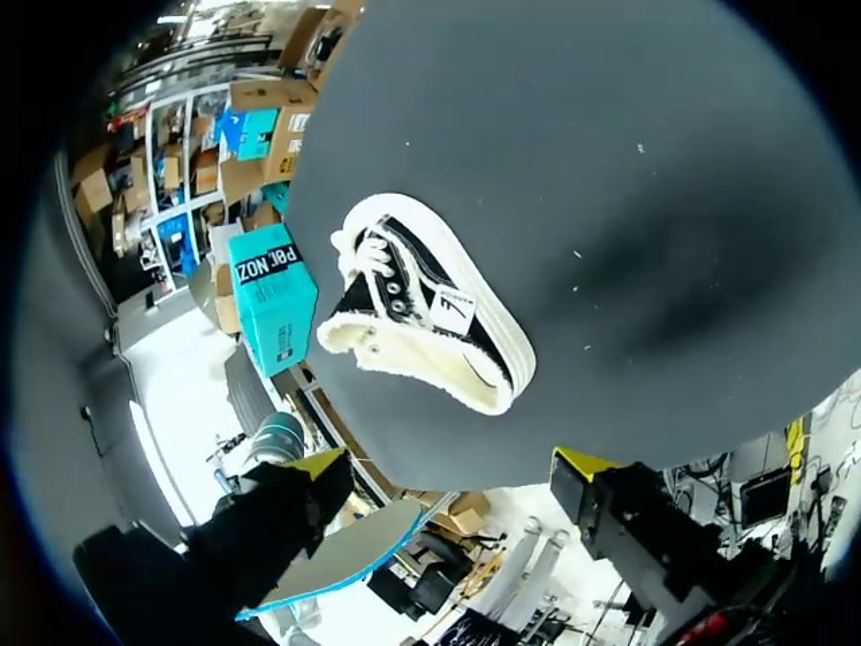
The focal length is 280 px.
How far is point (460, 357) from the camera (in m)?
0.295
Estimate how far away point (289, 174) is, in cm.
116.9
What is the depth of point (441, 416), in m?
0.401
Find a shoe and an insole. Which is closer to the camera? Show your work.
Shoe: pixel (423, 323), depth ≈ 21.3 cm
Insole: pixel (338, 556), depth ≈ 16.2 cm
Compare the depths: 16.2 < 21.3
Answer: insole
